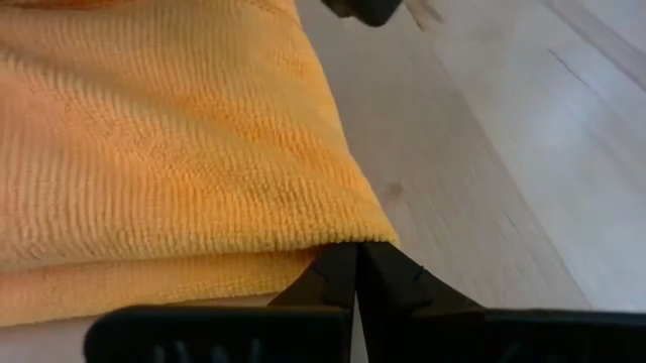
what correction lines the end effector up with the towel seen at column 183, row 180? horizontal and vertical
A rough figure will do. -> left: 51 mm, then up: 25 mm
